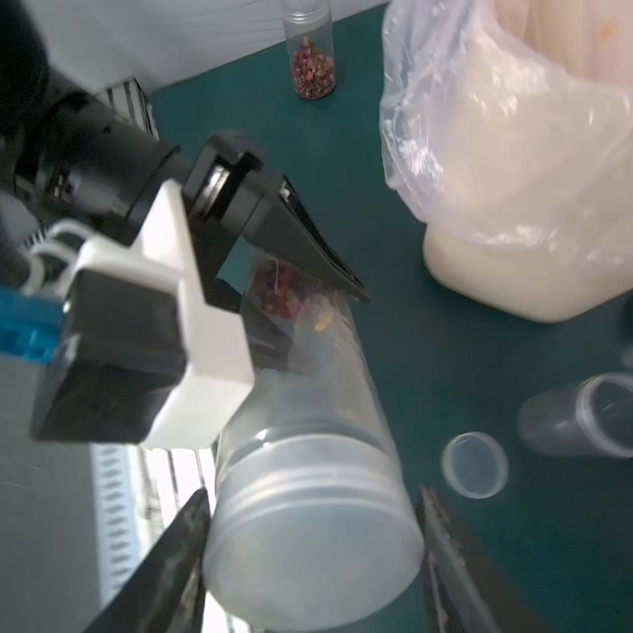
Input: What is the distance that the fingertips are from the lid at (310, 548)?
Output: 1.2 cm
